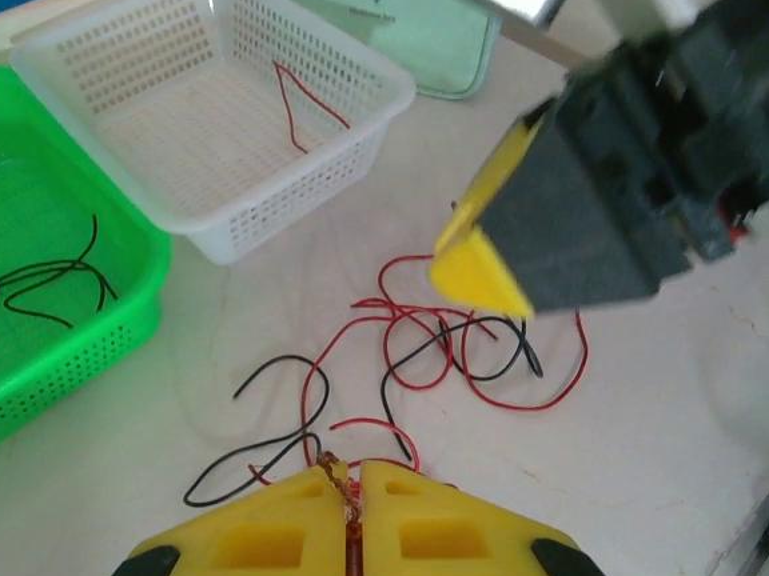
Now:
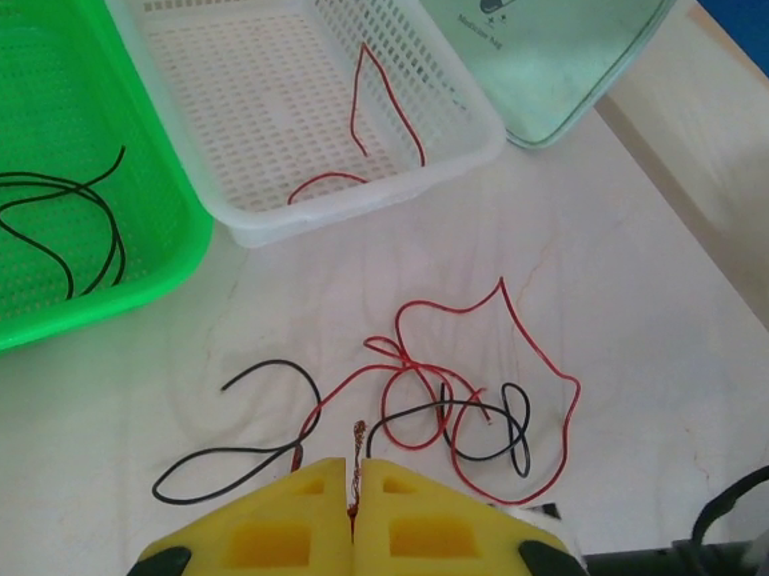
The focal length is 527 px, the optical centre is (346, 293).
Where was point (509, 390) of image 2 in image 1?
hidden
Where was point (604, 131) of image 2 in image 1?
[534, 59]
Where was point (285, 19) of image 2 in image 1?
[213, 77]
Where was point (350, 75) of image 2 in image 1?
[280, 98]
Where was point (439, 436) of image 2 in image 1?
[450, 368]
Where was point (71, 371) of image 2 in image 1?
[99, 413]
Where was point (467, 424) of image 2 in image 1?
[475, 348]
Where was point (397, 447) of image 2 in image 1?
[411, 390]
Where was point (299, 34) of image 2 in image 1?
[228, 84]
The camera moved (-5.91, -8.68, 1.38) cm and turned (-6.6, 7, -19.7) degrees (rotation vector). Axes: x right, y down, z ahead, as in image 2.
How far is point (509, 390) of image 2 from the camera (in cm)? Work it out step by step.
Match in image 1: hidden, so can't triangulate
Depth by eye ≈ 45.6 cm
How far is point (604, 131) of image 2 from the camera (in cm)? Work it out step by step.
Match in image 1: (534, 59)
Lens distortion: small
Corrected for the turn = (534, 59) rotated by (6.6, -7, 19.7) degrees = (550, 65)
Parallax in y = 65 - 131 = -66 px
Pixels from centre = 65 - 293 = -228 px
Depth = (focal length × move down - pixels from centre × move ahead) / parallax = (527 × (-8.68) - (-228) × 1.38) / (-66) = (-4574.36 - (-314.64)) / (-66) = -4259.72 / (-66) = 64.5 cm
